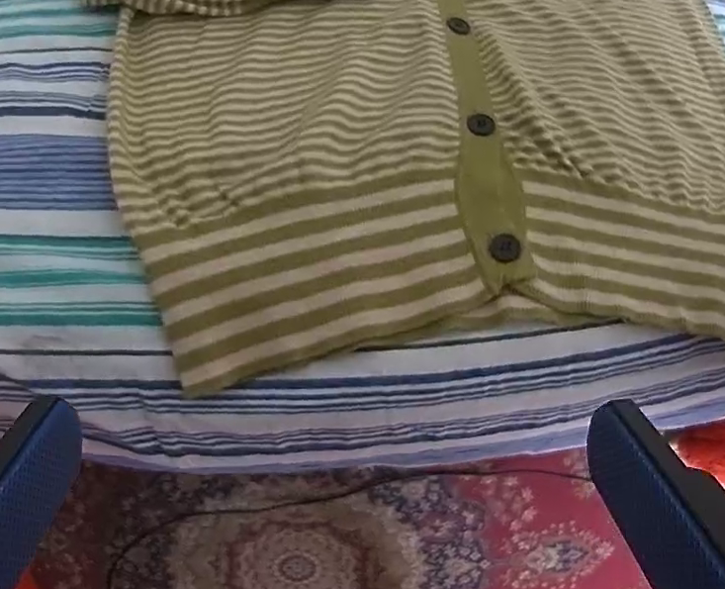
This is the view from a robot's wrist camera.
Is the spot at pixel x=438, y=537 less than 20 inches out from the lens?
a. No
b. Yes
a

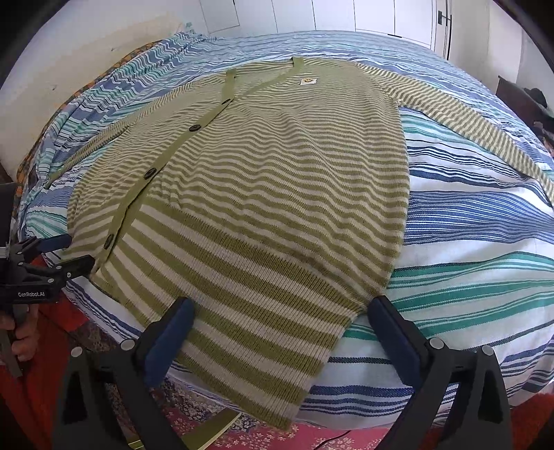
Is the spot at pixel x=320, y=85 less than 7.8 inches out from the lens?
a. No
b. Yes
a

